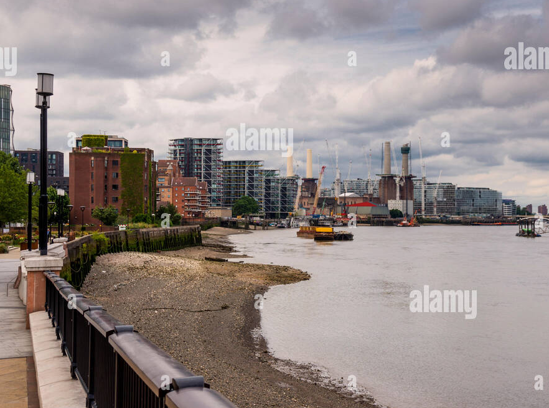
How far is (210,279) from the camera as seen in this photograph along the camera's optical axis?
5215 centimetres

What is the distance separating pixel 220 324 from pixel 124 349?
27.9 meters

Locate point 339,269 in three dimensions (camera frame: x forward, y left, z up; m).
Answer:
(70.56, -7.42, -7.43)

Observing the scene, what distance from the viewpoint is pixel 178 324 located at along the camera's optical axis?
3099 cm

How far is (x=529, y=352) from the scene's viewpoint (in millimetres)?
29842

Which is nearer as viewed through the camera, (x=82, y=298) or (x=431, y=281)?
(x=82, y=298)

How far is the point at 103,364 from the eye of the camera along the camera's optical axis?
21.1 feet

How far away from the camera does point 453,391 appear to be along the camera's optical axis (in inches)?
905

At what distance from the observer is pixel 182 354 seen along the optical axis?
2439 centimetres

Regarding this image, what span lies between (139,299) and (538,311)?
26.1 metres

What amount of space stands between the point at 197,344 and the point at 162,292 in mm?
15573

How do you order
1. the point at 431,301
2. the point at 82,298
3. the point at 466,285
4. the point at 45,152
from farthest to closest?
the point at 466,285, the point at 431,301, the point at 45,152, the point at 82,298

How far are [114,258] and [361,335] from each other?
31749mm

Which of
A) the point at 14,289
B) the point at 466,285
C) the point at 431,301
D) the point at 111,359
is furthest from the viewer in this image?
the point at 466,285

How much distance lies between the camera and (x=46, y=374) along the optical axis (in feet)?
29.6

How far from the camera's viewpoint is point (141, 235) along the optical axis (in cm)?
7977

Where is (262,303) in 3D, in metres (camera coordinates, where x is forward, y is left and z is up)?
(41.95, 0.80, -6.75)

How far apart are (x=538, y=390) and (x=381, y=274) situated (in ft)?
137

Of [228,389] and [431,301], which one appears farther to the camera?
[431,301]

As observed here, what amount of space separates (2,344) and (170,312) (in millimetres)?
21056

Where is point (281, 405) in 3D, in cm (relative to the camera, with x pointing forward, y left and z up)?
(1864, -20, -602)

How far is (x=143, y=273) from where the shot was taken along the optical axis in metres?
50.2

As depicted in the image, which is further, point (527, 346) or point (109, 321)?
point (527, 346)
